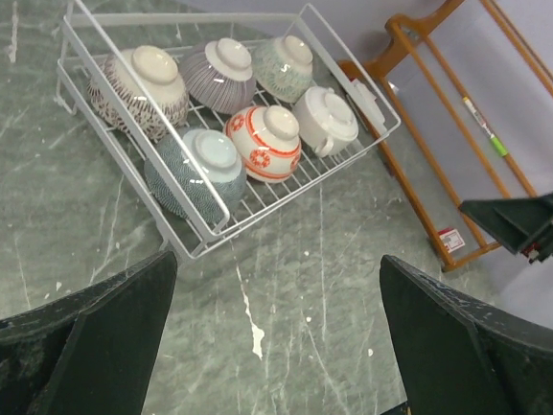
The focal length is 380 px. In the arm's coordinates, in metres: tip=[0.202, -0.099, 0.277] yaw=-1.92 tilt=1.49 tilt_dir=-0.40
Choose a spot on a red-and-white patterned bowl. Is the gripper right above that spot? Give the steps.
Red-and-white patterned bowl: at (264, 132)
Where the gripper would land: (115, 372)
Gap right in the picture ≈ 0.088 m
Gap up in the picture ≈ 0.273 m
Picture right, in the arm's axes = (cos(yaw), sin(yaw)) = (cos(-1.92), sin(-1.92)) = (-0.342, -0.940)
Picture up, in the arm's axes = (-sin(yaw), cos(yaw)) = (0.940, -0.342)
Move = gap right × picture right + gap up × picture up = 0.088 × (-0.342, -0.940) + 0.273 × (0.940, -0.342) = (0.227, -0.176) m
Target = tip + move = (0.202, -0.099) + (0.227, -0.176) = (0.429, -0.275) m
Length of the move = √(0.227² + (-0.176)²) = 0.287 m
Lined up (within 0.02 m)? 0.287 ≥ 0.02, so no
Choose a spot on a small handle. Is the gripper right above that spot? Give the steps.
Small handle: at (323, 149)
Where the gripper would land: (115, 372)
Gap right in the picture ≈ 0.202 m
Gap up in the picture ≈ 0.323 m
Picture right, in the arm's axes = (cos(yaw), sin(yaw)) = (cos(-1.92), sin(-1.92)) = (-0.342, -0.940)
Picture up, in the arm's axes = (-sin(yaw), cos(yaw)) = (0.940, -0.342)
Move = gap right × picture right + gap up × picture up = 0.202 × (-0.342, -0.940) + 0.323 × (0.940, -0.342) = (0.235, -0.300) m
Target = tip + move = (0.202, -0.099) + (0.235, -0.300) = (0.437, -0.399) m
Length of the move = √(0.235² + (-0.300)²) = 0.381 m
Lined up (within 0.02 m)? 0.381 ≥ 0.02, so no
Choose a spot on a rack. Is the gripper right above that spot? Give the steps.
Rack: at (174, 228)
Where the gripper would land: (115, 372)
Gap right in the picture ≈ 0.028 m
Gap up in the picture ≈ 0.160 m
Picture right, in the arm's axes = (cos(yaw), sin(yaw)) = (cos(-1.92), sin(-1.92)) = (-0.342, -0.940)
Picture up, in the arm's axes = (-sin(yaw), cos(yaw)) = (0.940, -0.342)
Move = gap right × picture right + gap up × picture up = 0.028 × (-0.342, -0.940) + 0.160 × (0.940, -0.342) = (0.141, -0.081) m
Target = tip + move = (0.202, -0.099) + (0.141, -0.081) = (0.343, -0.180) m
Length of the move = √(0.141² + (-0.081)²) = 0.163 m
Lined up (within 0.02 m)? 0.163 ≥ 0.02, so no
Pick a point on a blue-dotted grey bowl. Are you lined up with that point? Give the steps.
Blue-dotted grey bowl: at (213, 149)
Where the gripper would land: (115, 372)
Gap right in the picture ≈ 0.023 m
Gap up in the picture ≈ 0.202 m
Picture right, in the arm's axes = (cos(yaw), sin(yaw)) = (cos(-1.92), sin(-1.92)) = (-0.342, -0.940)
Picture up, in the arm's axes = (-sin(yaw), cos(yaw)) = (0.940, -0.342)
Move = gap right × picture right + gap up × picture up = 0.023 × (-0.342, -0.940) + 0.202 × (0.940, -0.342) = (0.182, -0.091) m
Target = tip + move = (0.202, -0.099) + (0.182, -0.091) = (0.384, -0.190) m
Length of the move = √(0.182² + (-0.091)²) = 0.203 m
Lined up (within 0.02 m)? 0.203 ≥ 0.02, so no
